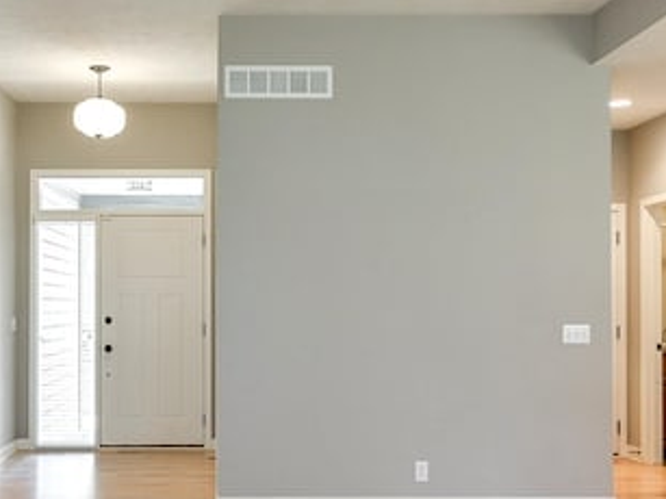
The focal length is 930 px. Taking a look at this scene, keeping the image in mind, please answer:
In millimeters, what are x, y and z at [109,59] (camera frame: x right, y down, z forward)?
(-1598, -1348, 6626)

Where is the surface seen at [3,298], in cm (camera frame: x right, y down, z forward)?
(-274, 40, 750)

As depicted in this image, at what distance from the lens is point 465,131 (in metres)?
5.78

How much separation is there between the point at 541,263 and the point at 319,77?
1.75 m

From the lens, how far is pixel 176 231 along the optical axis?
8.23 metres

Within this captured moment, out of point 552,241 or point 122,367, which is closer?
point 552,241

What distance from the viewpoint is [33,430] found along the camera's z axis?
7.92 meters

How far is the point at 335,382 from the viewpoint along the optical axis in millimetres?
5587

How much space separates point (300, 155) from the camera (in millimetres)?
5666

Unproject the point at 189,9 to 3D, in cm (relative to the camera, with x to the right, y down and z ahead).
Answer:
(-85, -141, 555)

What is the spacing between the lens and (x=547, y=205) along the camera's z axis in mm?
5784

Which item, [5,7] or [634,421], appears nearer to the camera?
[5,7]

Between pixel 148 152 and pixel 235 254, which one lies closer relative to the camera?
pixel 235 254

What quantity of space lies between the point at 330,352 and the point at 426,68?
1815 mm

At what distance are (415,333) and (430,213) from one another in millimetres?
729

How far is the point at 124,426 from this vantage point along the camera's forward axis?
803cm

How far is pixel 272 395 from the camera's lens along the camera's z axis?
5.54 meters

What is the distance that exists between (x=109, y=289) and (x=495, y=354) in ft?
12.7

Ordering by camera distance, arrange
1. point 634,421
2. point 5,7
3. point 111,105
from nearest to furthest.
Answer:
point 5,7, point 111,105, point 634,421

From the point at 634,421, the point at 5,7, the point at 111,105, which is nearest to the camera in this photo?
the point at 5,7

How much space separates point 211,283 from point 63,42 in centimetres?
273

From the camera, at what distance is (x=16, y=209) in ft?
26.1

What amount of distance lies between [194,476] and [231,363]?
1.65 metres
